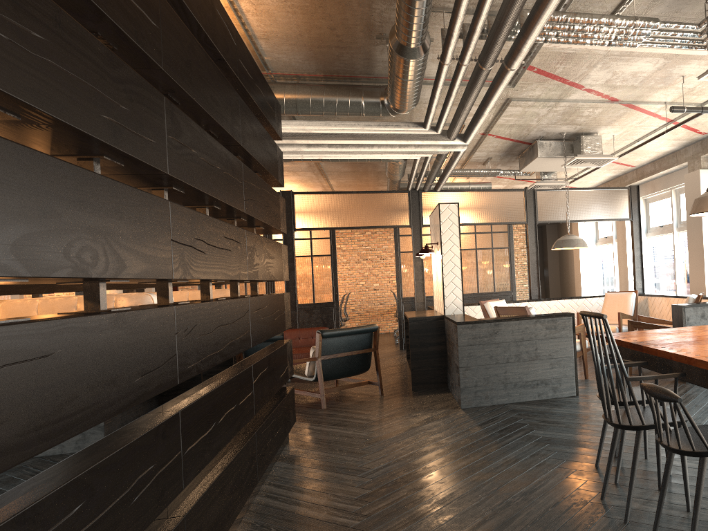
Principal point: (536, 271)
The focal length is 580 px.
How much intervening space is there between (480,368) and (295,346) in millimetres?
4062

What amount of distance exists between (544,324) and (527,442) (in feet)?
5.31

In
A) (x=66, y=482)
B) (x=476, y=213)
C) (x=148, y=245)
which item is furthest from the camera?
(x=476, y=213)

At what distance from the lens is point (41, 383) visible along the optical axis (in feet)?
4.18

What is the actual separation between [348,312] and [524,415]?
9.74 m

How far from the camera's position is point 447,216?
6615 millimetres

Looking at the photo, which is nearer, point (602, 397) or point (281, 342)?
point (602, 397)

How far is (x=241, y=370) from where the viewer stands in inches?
121

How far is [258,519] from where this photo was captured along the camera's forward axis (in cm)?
310

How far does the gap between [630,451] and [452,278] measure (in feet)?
11.0

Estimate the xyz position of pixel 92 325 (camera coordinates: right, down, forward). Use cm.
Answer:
(-117, 14, 151)

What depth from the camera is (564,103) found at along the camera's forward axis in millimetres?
6334

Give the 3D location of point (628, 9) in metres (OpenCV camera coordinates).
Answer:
(0.66, -1.88, 4.12)

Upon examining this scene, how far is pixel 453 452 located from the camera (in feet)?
13.5

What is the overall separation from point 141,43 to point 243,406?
6.11 ft

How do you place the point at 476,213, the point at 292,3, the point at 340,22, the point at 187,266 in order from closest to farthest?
1. the point at 187,266
2. the point at 292,3
3. the point at 340,22
4. the point at 476,213

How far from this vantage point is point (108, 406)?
1574mm

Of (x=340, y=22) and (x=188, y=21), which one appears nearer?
(x=188, y=21)

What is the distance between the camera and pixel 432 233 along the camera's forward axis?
7568 millimetres

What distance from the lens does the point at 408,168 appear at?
952cm

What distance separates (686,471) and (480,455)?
1.61 metres

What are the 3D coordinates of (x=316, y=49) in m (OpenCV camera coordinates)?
(-1.74, -1.74, 4.52)

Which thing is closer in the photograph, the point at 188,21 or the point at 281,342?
the point at 188,21
